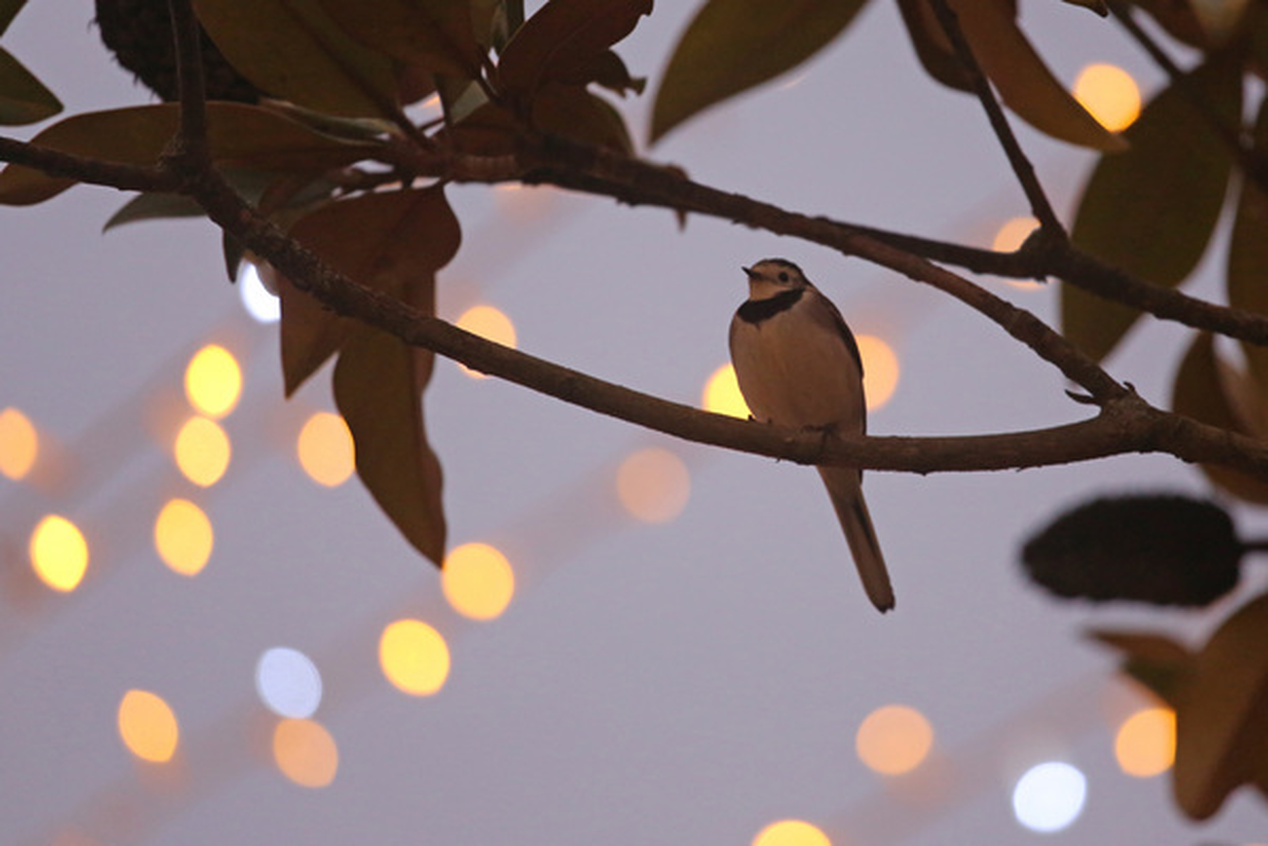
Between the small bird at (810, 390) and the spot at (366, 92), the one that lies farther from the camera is the small bird at (810, 390).
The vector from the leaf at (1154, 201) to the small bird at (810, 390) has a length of 18.2 centimeters.
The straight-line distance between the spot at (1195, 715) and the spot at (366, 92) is 39.9 centimeters.
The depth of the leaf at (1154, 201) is 83.1 centimeters.
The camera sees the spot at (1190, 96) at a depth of 80.7 centimeters.
